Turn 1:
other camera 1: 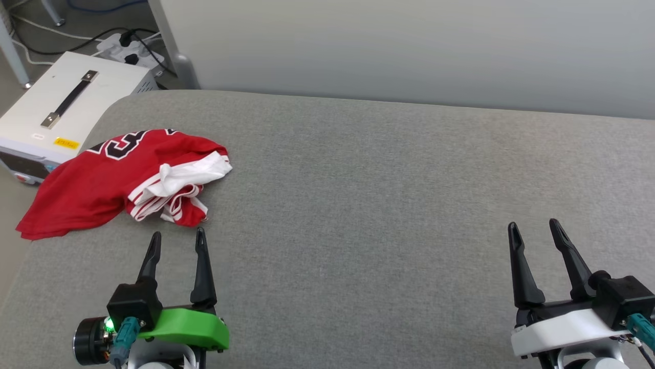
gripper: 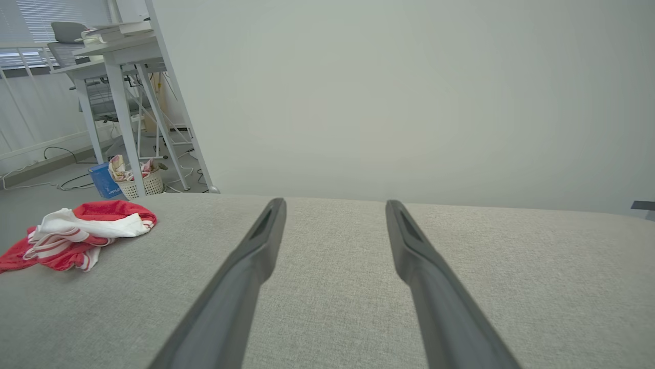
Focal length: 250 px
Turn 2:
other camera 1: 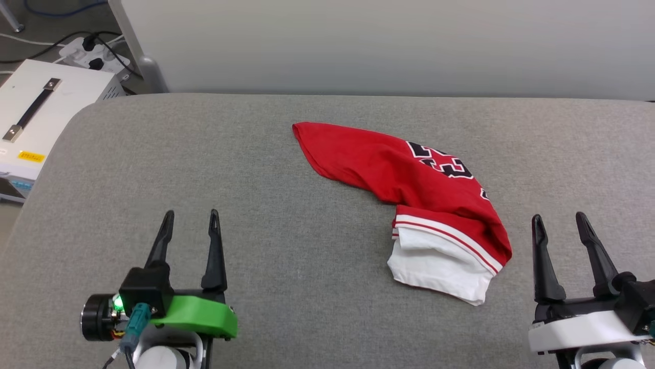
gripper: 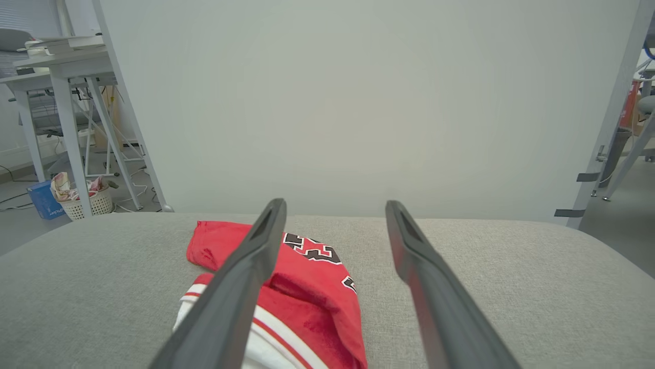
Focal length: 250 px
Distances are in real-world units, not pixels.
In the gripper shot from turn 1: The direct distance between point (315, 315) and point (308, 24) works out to fifty-six centimetres.
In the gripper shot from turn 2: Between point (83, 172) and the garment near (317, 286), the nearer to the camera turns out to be the garment near (317, 286).
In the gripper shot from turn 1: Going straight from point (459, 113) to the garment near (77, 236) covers seventy centimetres.
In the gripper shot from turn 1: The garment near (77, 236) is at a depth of thirty-four centimetres.
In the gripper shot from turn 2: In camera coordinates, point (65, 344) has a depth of twenty-five centimetres.
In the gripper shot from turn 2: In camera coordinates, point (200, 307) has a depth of six centimetres.
